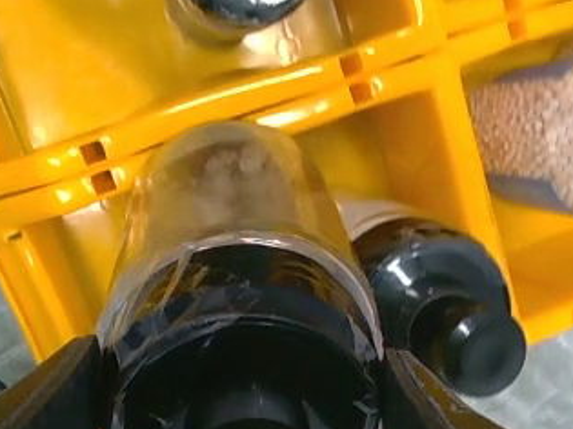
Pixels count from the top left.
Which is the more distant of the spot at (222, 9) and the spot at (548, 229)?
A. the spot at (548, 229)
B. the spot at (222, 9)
A. the spot at (548, 229)
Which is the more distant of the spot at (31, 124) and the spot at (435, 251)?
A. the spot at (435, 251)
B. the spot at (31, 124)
B. the spot at (31, 124)
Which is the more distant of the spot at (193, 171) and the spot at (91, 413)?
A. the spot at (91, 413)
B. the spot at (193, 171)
B. the spot at (193, 171)
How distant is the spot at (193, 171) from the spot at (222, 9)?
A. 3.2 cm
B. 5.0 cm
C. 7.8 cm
B. 5.0 cm
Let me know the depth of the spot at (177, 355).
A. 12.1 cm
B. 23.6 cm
A. 12.1 cm
